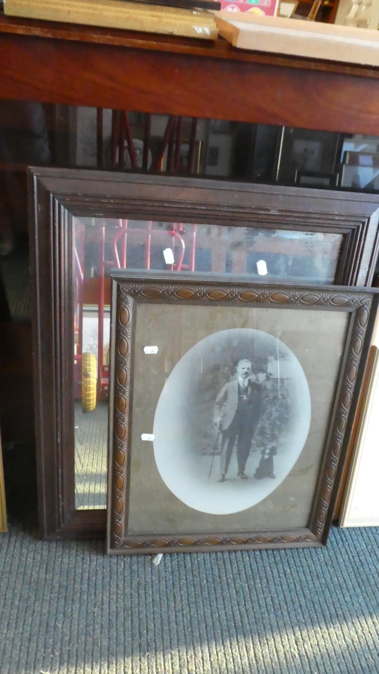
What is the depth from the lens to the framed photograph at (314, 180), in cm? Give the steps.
Edges: (294, 178), (338, 181)
True size across the line of sight: about 7.8 cm
Size in the image = sqrt((338 - 294)^2 + (181 - 178)^2) = 44 px
Focal length: about 520 px
Depth = focal length * true size / size in the image = 520 * 7.8 / 44 = 92.2 cm
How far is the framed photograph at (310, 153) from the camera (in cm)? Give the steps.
Edges: (280, 156), (340, 156)
True size across the line of sight: about 10.7 cm
Size in the image = 340 - 280 = 60 px
Depth = focal length * true size / size in the image = 520 * 10.7 / 60 = 92.7 cm
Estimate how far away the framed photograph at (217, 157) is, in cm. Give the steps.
Edges: (222, 134), (217, 176)
True size across the line of sight: about 7.4 cm
Size in the image = sqrt((222 - 217)^2 + (176 - 134)^2) = 42 px
Depth = focal length * true size / size in the image = 520 * 7.4 / 42 = 91.6 cm
